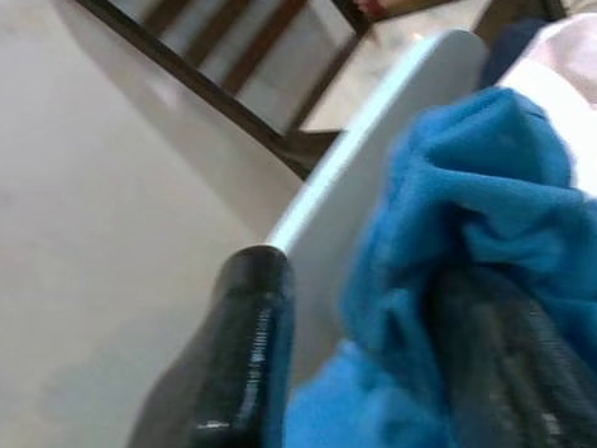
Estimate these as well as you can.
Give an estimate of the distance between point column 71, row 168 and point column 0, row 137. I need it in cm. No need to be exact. approx 11 cm
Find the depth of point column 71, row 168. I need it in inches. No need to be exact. 34 in, roughly.
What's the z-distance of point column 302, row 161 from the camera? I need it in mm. Looks like 884 mm.
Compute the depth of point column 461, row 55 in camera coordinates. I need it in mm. 390 mm from the camera.
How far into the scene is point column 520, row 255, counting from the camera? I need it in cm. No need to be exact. 8 cm.
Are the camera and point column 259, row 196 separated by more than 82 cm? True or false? true
